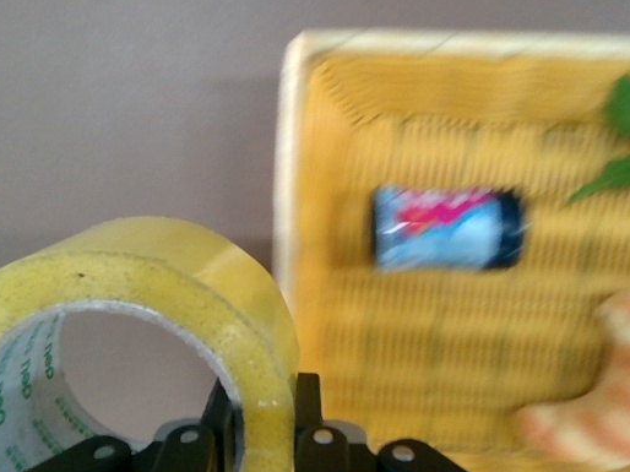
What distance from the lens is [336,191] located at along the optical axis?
0.290m

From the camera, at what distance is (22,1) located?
0.278m

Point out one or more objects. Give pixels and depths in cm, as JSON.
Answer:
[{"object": "tape", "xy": [104, 340], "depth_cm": 31.6}]

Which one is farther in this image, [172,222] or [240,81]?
[240,81]

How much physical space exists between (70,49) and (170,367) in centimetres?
21.3

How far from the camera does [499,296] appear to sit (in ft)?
1.007

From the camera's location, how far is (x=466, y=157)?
0.291 metres

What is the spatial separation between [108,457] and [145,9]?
261 mm

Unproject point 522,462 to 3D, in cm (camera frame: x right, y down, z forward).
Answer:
(13.9, 15.1, 32.0)

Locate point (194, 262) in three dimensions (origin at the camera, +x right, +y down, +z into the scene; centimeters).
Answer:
(-3.3, 0.7, 12.9)

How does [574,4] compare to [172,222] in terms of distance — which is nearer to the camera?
[172,222]

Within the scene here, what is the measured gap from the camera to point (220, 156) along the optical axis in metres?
0.294

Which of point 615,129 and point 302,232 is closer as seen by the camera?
point 302,232

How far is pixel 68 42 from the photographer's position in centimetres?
28.3

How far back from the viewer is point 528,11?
281 mm

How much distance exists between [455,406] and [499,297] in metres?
0.080

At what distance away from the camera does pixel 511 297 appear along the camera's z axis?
307 millimetres

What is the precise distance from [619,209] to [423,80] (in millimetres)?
157
